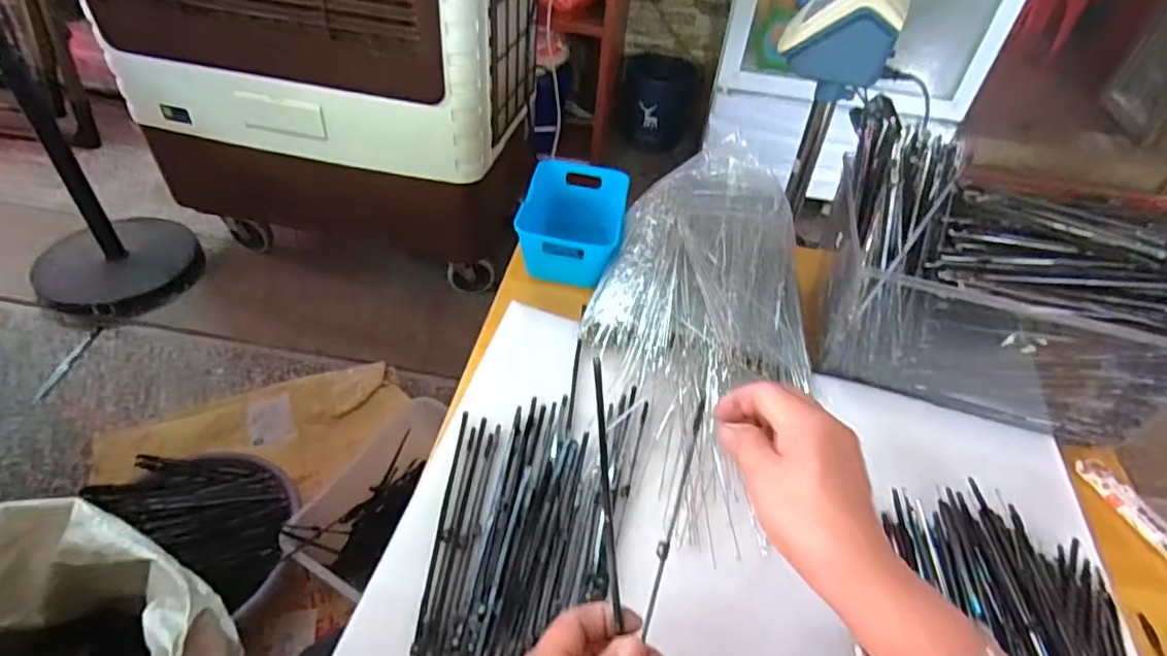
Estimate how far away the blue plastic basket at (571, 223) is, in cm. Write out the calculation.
Edges: (571, 159), (571, 285)
Physical span ≈ 13.9 cm
Apparent span = 285 − 159 = 126 px
Focal length ≈ 600 px
Depth = focal length × physical span / apparent span = 600 × 13.9 / 126 = 66.2 cm
